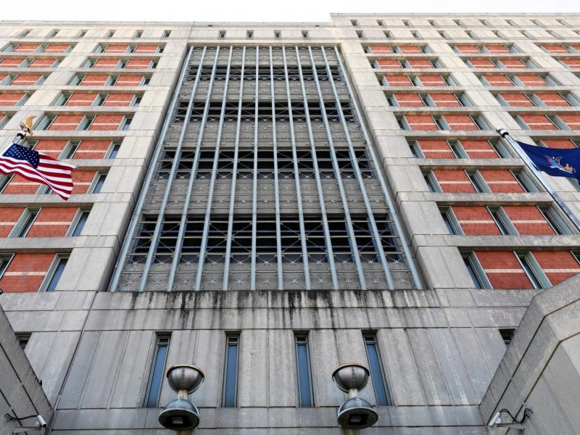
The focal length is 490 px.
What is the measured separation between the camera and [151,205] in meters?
23.8

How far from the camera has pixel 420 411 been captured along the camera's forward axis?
14600 mm

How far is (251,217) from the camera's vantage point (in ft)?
78.3

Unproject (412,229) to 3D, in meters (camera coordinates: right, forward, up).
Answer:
(5.33, 21.35, -0.52)

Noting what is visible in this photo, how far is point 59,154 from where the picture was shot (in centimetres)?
2571

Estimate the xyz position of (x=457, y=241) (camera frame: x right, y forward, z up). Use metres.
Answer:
(7.12, 20.95, -1.00)

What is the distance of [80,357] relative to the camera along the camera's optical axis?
15.6 m

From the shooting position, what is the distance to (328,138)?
95.6 ft

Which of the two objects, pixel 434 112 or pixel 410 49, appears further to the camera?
pixel 410 49

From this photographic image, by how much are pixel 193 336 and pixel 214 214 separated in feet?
28.2

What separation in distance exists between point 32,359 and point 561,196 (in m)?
23.7

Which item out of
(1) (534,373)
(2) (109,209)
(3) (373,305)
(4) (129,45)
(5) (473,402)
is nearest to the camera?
(1) (534,373)

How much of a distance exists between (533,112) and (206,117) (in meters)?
20.4

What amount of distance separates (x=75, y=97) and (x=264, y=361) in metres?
23.6

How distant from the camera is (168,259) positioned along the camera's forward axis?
21.4 meters

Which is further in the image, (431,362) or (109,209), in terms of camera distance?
(109,209)

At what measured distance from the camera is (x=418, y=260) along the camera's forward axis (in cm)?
2046

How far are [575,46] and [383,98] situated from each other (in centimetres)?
2085

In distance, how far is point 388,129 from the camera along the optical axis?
2775cm

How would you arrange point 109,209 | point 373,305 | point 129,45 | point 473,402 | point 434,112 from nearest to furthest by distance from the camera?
point 473,402, point 373,305, point 109,209, point 434,112, point 129,45

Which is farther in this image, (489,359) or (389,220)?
(389,220)

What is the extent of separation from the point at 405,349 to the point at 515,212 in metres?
10.8

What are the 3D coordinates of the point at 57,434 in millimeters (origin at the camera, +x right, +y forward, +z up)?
(-6554, 13465, -6124)
